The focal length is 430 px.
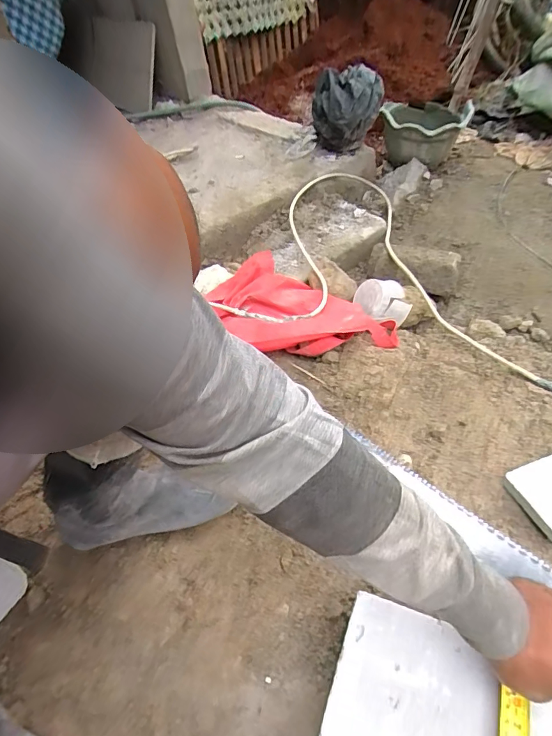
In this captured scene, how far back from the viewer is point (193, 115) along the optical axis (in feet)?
5.223

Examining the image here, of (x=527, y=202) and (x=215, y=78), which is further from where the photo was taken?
(x=215, y=78)

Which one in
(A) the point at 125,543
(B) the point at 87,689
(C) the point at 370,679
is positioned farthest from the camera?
(A) the point at 125,543

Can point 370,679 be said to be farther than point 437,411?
No

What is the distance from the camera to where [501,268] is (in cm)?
97.3

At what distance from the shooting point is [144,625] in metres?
0.500

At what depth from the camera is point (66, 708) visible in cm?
45.9

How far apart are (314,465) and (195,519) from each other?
34.5cm

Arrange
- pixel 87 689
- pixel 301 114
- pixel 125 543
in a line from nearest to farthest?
pixel 87 689 → pixel 125 543 → pixel 301 114

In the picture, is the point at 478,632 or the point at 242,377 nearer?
the point at 242,377

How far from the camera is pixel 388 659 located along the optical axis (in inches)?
16.25

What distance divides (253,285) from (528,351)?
0.545 meters

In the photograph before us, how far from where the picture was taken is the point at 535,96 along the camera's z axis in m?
1.316

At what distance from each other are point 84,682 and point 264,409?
41.6cm

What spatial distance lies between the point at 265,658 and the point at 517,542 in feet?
1.128

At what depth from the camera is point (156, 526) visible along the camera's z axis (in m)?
0.560

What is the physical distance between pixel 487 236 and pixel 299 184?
19.07 inches

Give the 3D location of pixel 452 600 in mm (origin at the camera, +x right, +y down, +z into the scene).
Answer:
(125, 165, 308)

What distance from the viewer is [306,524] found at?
30.4cm

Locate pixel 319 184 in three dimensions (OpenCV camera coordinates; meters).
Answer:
(0.117, -0.491, 1.160)

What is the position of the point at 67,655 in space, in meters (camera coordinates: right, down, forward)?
(-0.235, 0.324, 0.487)

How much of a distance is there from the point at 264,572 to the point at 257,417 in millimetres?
350

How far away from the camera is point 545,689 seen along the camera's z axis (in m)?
0.330
